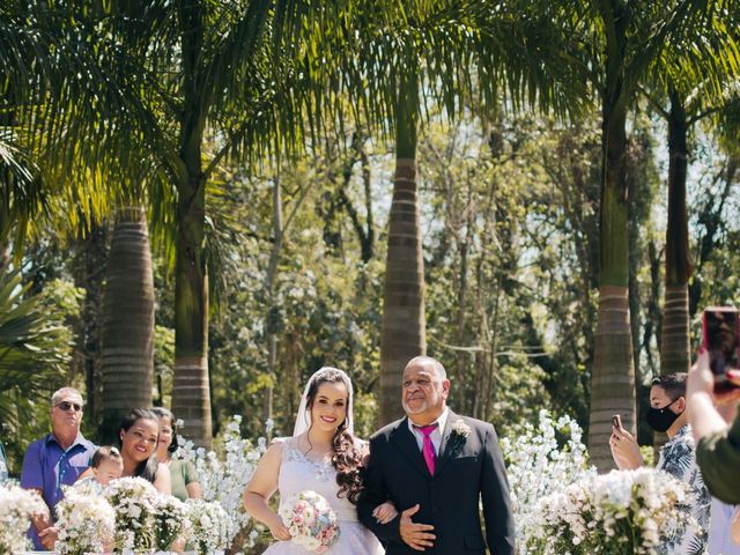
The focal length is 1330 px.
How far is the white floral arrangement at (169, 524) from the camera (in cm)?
765.2
